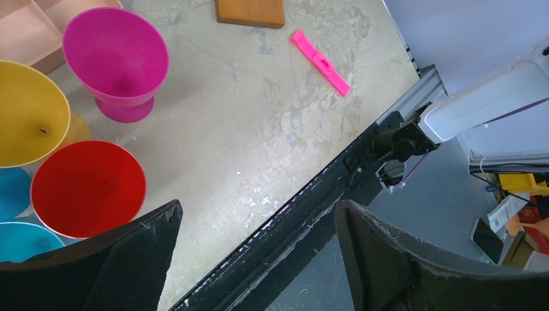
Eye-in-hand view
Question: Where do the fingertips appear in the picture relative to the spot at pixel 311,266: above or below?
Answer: above

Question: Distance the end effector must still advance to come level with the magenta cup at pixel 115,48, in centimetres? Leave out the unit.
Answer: 20.6

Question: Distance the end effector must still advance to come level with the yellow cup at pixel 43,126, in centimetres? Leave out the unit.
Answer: 15.2

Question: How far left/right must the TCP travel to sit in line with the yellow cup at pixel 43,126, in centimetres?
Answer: left 25.5

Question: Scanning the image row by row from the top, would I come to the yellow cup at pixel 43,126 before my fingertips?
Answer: yes

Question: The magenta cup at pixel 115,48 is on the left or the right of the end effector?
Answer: left

